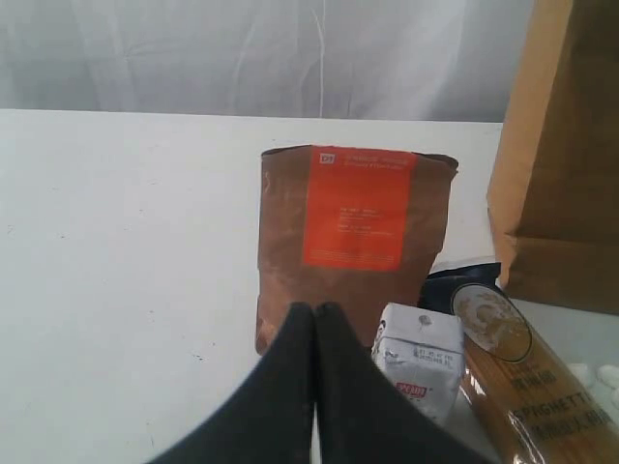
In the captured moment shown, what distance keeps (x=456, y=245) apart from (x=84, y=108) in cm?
64.4

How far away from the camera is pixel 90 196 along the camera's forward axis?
0.538 meters

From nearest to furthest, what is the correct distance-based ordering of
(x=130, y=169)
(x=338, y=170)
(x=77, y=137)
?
(x=338, y=170) < (x=130, y=169) < (x=77, y=137)

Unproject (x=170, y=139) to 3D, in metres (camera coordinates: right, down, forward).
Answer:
(-0.192, -0.099, 0.666)

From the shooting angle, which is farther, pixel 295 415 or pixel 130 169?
pixel 130 169

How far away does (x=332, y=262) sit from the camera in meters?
0.316

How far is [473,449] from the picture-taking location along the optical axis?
1.039ft

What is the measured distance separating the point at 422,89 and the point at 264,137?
0.914 feet

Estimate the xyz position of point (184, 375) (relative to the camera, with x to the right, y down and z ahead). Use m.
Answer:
(-0.091, 0.120, 0.350)

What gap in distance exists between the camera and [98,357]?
360 millimetres

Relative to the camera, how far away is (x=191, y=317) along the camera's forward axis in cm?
39.6

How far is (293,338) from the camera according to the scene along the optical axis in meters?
0.095

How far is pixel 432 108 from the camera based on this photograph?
792 millimetres

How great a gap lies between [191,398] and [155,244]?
0.184m

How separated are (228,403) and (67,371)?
0.329m

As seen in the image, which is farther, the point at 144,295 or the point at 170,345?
the point at 144,295

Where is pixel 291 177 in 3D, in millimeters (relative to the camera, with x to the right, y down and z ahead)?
(-11, -21, 299)

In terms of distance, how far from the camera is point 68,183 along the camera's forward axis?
0.559 meters

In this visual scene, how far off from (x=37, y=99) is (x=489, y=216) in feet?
2.394

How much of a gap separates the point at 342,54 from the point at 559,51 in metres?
0.465

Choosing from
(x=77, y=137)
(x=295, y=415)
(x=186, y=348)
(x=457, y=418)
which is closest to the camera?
(x=295, y=415)

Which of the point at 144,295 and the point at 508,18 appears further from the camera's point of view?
the point at 508,18

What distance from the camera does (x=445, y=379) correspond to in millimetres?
252
